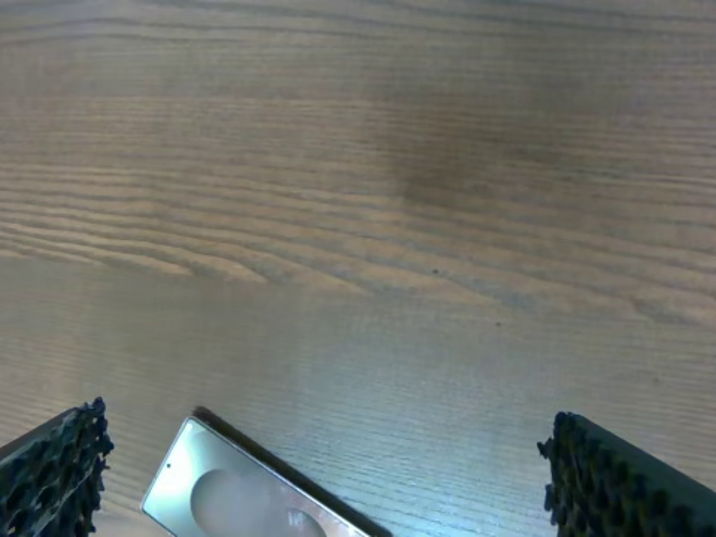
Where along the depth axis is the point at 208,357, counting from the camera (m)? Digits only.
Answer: 0.346
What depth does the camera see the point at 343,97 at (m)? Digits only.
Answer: 0.359
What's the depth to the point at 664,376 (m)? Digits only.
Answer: 0.297
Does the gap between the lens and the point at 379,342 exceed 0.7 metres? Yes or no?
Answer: no
